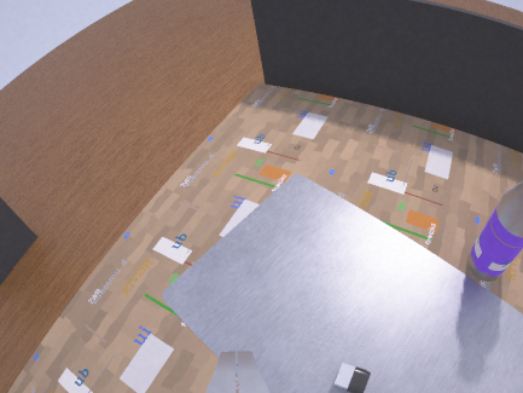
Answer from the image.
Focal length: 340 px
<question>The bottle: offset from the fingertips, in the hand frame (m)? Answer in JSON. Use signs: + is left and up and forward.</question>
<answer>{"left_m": -0.277, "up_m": 0.002, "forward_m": 0.149}</answer>
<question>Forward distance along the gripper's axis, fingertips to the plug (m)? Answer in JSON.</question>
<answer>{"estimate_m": 0.145}</answer>
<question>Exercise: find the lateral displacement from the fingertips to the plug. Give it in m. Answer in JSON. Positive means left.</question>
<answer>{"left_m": -0.116}</answer>
